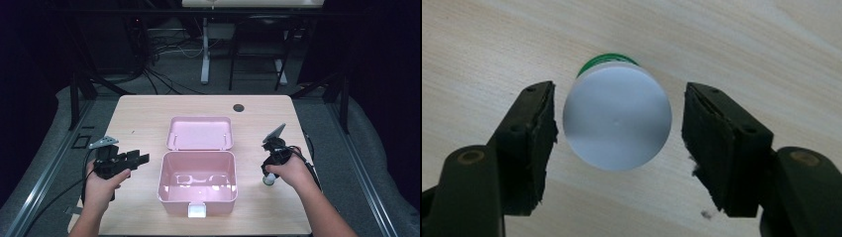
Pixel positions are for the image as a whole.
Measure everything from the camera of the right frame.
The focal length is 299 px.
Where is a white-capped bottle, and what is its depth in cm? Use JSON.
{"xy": [617, 117], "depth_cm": 8.9}
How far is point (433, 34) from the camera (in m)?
0.16
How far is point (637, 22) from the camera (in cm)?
15.4
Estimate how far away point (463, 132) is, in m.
0.17
